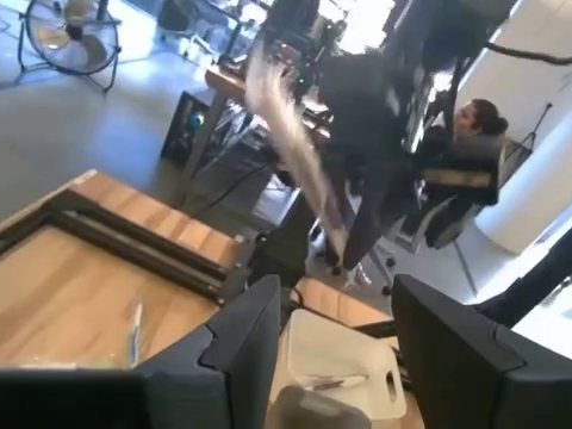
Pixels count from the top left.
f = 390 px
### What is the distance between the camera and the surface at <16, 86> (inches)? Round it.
Depth: 99 in.

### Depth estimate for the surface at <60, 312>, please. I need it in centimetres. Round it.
53 cm from the camera.

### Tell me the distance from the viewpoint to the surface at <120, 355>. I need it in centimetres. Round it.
I'd estimate 52 cm.

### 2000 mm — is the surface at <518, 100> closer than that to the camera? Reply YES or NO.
NO

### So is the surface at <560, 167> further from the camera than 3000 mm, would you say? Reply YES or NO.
YES

